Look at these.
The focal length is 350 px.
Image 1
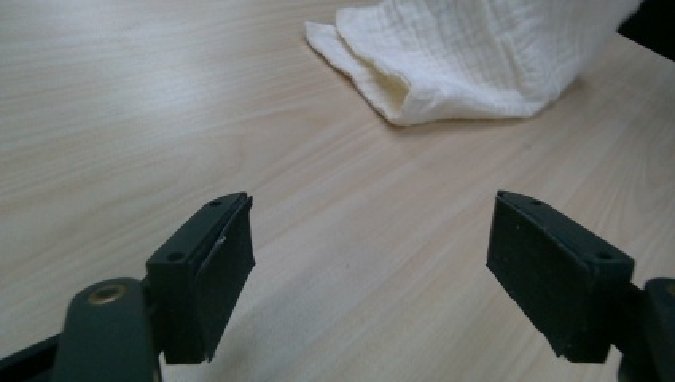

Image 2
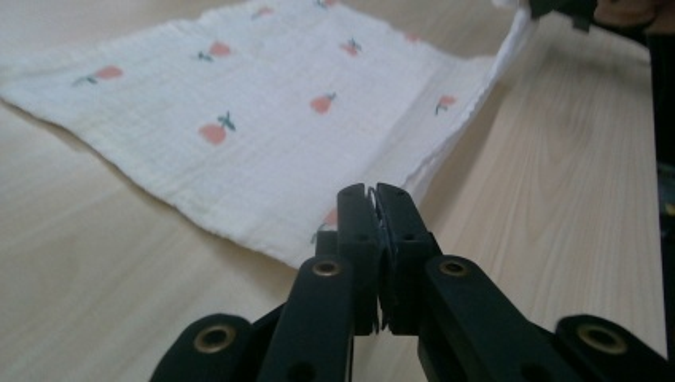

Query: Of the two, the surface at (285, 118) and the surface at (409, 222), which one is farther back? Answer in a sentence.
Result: Of the surface at (285, 118) and the surface at (409, 222), the more remote from the camera is the surface at (285, 118).
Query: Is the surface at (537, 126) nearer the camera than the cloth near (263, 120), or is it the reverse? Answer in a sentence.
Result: Looking at the surface at (537, 126) and the cloth near (263, 120), what sits nearer the lens is the cloth near (263, 120).
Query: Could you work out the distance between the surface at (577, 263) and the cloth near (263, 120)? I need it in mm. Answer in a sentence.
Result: The direct distance between the surface at (577, 263) and the cloth near (263, 120) works out to 207mm.
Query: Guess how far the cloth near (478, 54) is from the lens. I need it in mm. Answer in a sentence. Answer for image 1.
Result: The z-distance from the camera to the cloth near (478, 54) is 286mm.
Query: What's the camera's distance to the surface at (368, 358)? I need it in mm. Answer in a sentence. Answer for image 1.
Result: From where the picture was taken, the surface at (368, 358) is about 135mm away.
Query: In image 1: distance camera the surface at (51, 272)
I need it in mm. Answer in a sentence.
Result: Looking through the camera, the surface at (51, 272) is about 129mm away.
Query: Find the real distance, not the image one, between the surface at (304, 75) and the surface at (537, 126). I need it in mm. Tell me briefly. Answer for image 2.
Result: The surface at (304, 75) and the surface at (537, 126) are 190mm apart.
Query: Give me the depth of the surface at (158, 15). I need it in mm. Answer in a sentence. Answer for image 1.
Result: Relative to the camera, the surface at (158, 15) sits at a depth of 250mm.
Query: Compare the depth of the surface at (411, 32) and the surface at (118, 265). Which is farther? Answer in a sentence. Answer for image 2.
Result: Checking the surface at (411, 32) against the surface at (118, 265), the farther from the camera turns out to be the surface at (411, 32).
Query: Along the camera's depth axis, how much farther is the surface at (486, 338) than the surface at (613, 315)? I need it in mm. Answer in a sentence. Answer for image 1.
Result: How much farther the surface at (486, 338) is than the surface at (613, 315) from the camera: 84mm.
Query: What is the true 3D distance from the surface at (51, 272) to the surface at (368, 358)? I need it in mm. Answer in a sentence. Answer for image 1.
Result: The direct distance between the surface at (51, 272) and the surface at (368, 358) works out to 125mm.
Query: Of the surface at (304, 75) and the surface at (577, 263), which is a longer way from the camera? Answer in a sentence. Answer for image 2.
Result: Between the surface at (304, 75) and the surface at (577, 263), the object deeper in the scene is the surface at (304, 75).
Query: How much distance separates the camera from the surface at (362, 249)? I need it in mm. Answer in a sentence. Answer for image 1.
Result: As far as I can tell, the surface at (362, 249) is 166mm from the camera.
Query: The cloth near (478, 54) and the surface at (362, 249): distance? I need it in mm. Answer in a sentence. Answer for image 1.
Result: distance from the cloth near (478, 54) to the surface at (362, 249) is roughly 213mm
